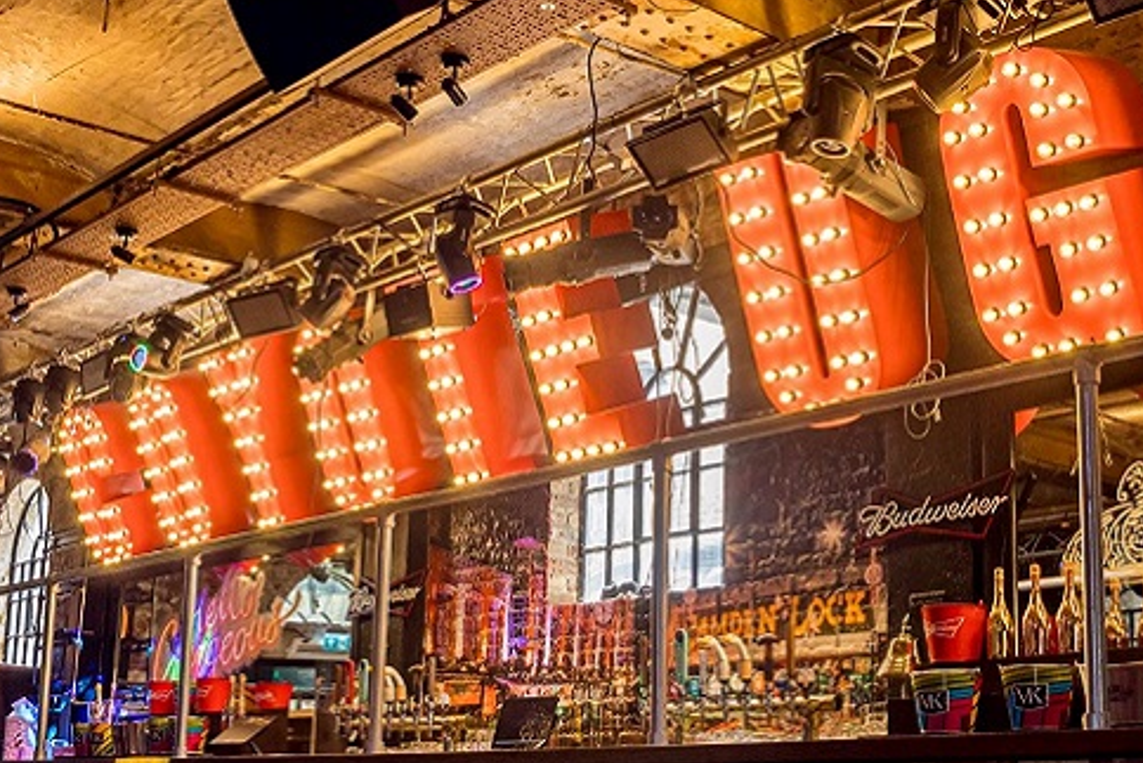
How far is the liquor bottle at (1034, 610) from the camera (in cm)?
513.7
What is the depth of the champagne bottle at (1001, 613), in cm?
553.9
